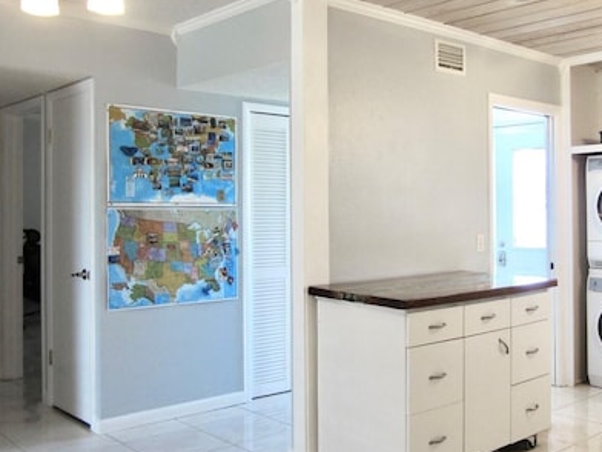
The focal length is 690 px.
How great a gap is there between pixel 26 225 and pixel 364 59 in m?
6.49

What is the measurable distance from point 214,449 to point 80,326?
121 centimetres

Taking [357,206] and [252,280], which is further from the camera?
[252,280]

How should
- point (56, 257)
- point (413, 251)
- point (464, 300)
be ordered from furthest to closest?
1. point (56, 257)
2. point (413, 251)
3. point (464, 300)

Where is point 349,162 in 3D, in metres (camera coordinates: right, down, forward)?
(0.26, -0.34, 3.64)

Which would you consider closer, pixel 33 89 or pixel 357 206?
pixel 357 206

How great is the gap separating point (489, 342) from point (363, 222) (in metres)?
0.90

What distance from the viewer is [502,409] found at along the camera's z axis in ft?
11.3

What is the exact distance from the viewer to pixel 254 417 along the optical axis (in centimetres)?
442

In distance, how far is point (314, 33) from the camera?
3.46 meters

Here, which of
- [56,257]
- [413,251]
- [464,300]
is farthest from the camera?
[56,257]

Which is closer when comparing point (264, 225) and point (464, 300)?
point (464, 300)

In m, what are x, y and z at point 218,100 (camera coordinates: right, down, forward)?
(-0.53, -0.81, 4.57)

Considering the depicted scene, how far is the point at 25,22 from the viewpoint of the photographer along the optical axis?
12.8 feet

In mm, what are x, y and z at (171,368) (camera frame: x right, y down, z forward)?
(-803, 887, 4463)

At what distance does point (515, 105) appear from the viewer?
179 inches

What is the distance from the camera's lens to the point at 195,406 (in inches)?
179

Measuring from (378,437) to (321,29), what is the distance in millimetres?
1990

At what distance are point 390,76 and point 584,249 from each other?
2214 mm

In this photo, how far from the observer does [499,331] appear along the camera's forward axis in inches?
135

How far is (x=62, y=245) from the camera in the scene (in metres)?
4.63

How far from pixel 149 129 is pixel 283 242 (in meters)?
1.20

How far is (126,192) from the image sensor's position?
426cm
